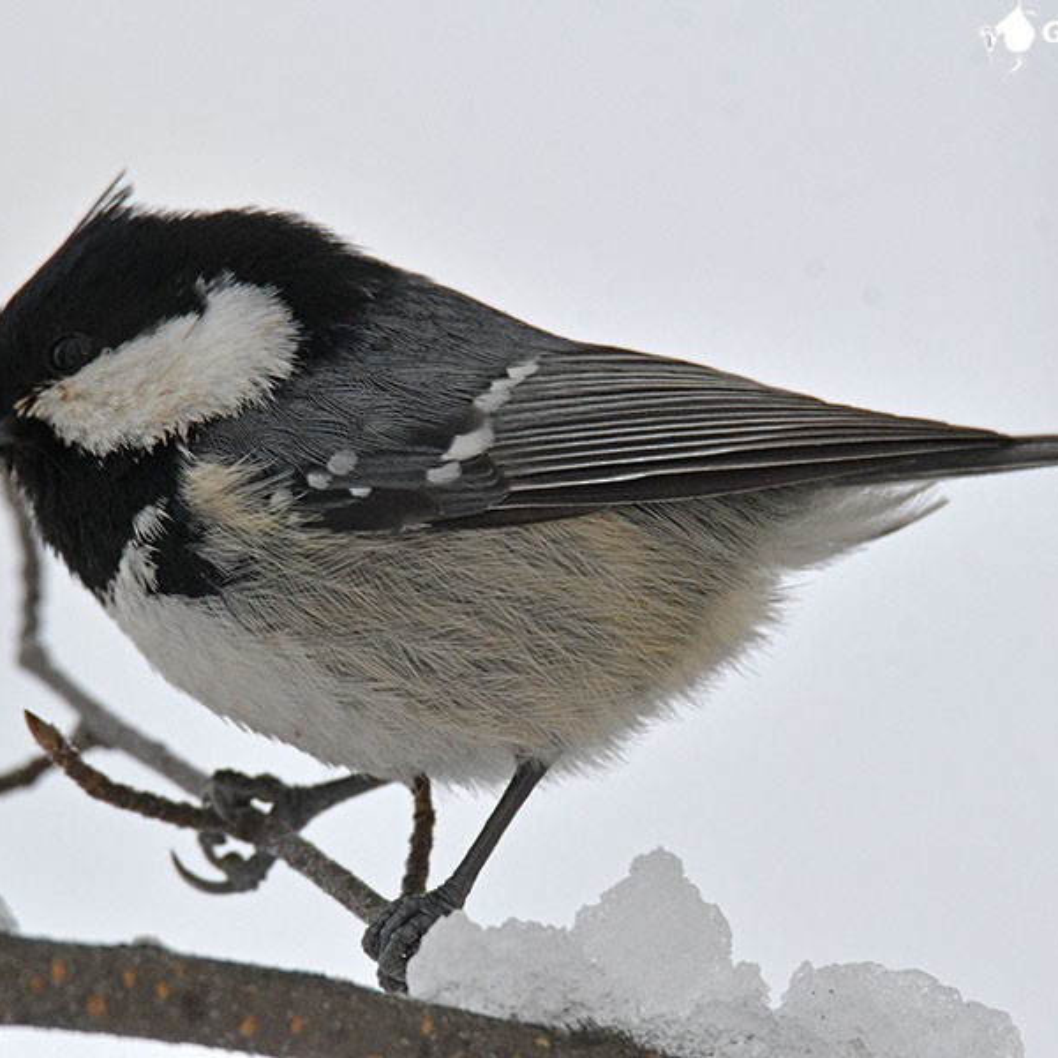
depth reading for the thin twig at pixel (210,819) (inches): 8
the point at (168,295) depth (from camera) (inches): 8
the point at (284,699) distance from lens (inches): 7
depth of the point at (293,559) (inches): 7
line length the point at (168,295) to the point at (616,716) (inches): 2
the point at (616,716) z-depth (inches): 8
